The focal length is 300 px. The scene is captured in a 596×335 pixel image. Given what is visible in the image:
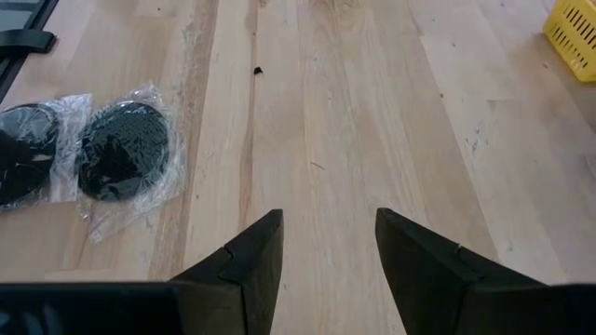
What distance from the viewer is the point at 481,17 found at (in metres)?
0.373

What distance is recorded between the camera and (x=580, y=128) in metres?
0.292

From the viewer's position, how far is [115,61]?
1.006ft

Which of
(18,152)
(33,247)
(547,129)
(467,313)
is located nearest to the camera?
(467,313)

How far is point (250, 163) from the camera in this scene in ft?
0.843

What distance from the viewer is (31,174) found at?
23.0cm

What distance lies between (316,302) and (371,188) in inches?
3.94

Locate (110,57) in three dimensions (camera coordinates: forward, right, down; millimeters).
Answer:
(309, -198, -117)

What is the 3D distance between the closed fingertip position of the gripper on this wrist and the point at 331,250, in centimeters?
12.3

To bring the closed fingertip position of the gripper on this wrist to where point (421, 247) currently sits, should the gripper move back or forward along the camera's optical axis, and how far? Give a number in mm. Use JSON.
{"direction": "back", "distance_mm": 36}

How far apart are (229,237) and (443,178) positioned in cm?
18.4

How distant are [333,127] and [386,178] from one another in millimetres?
66

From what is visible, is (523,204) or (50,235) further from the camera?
(523,204)

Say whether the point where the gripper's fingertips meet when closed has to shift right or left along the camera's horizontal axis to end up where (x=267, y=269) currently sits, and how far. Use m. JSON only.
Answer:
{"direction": "left", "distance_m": 0.019}

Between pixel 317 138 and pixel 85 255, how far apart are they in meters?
0.200

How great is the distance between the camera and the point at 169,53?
0.317m

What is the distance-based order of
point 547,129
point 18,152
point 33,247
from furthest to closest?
point 547,129, point 18,152, point 33,247

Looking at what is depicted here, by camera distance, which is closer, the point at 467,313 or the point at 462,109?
the point at 467,313

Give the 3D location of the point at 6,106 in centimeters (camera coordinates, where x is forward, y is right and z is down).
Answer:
(27.2, -26.9, -5.8)

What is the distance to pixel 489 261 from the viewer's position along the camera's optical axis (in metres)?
0.067

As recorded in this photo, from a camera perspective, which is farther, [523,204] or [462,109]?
[462,109]

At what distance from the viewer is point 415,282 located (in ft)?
0.252

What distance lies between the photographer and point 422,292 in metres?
0.073

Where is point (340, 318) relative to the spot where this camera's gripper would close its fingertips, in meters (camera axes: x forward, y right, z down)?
(0.092, 0.016, 0.082)

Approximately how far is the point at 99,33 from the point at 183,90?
0.133 metres

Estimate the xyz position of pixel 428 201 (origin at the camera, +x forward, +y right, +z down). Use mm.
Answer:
(247, 105, 26)

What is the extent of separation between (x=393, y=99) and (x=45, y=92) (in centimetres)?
33.5
